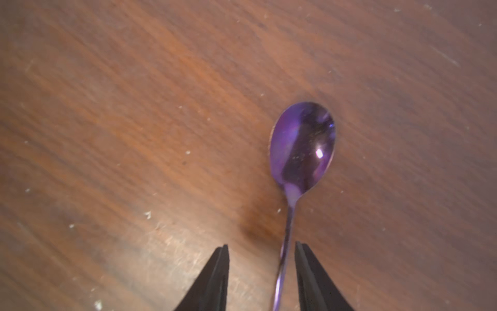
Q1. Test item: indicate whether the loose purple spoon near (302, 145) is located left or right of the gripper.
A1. right

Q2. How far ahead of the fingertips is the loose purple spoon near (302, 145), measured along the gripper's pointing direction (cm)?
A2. 3.4

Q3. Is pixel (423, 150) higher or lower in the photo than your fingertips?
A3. higher

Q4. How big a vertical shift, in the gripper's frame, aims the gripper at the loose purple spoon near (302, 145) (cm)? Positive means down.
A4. -4.6

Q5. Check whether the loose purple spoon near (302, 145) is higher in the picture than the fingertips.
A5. yes

